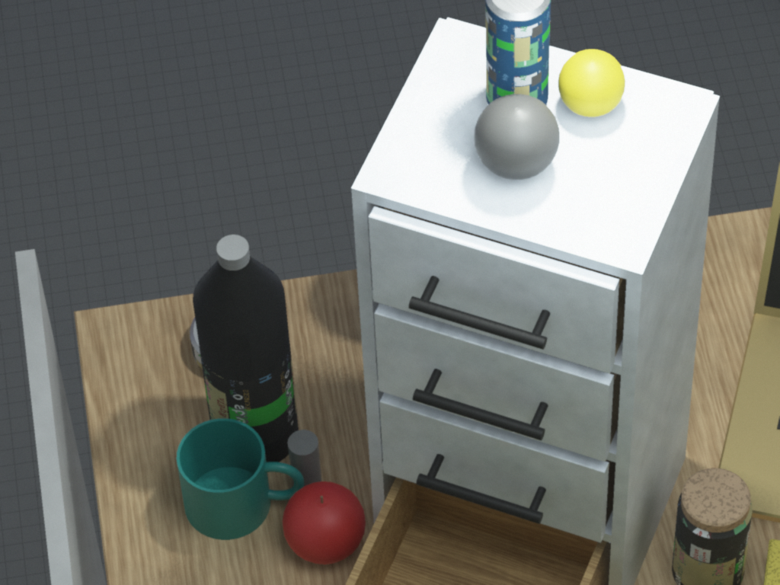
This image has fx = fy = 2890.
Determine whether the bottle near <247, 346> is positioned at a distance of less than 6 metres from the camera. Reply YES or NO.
YES
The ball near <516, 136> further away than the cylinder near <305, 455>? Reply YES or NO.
NO
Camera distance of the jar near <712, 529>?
The estimated depth of the jar near <712, 529> from the camera is 2.70 metres.
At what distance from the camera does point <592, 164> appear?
The camera is separated from point <592, 164> by 2.41 metres.
